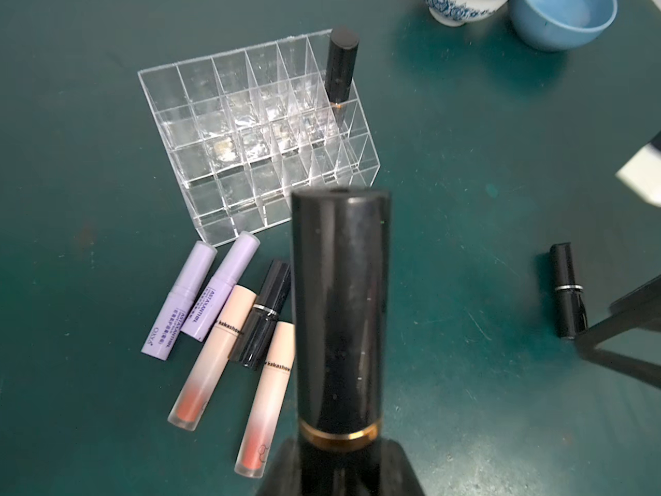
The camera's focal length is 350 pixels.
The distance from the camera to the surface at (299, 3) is 37 cm.
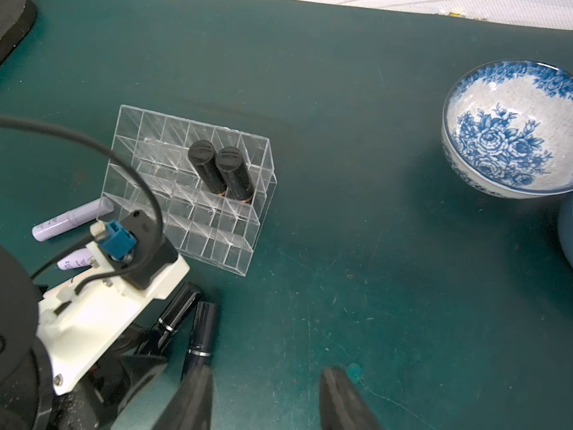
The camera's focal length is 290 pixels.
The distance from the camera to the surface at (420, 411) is 24 cm.
